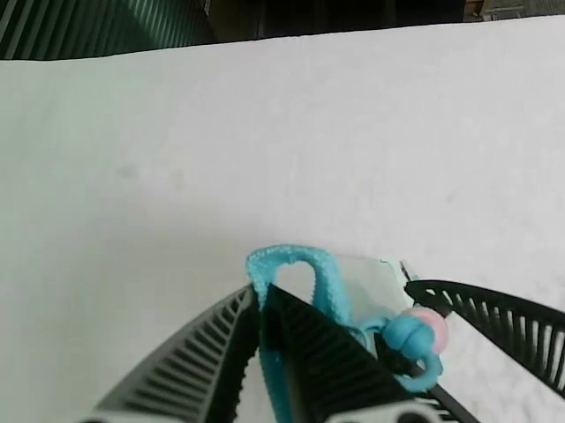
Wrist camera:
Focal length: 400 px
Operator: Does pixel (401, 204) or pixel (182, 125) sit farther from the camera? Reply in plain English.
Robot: Pixel (182, 125).
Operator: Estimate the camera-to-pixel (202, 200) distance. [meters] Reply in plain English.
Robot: The camera is 0.347 meters from pixel (202, 200).
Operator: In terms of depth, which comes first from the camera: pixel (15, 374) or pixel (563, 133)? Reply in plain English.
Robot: Pixel (563, 133), I think.
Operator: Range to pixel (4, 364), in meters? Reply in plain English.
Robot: That's 0.358 meters.
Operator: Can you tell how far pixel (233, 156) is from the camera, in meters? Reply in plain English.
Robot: 0.348 meters.
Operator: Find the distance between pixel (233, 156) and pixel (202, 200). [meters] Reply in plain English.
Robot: It's about 0.047 meters.
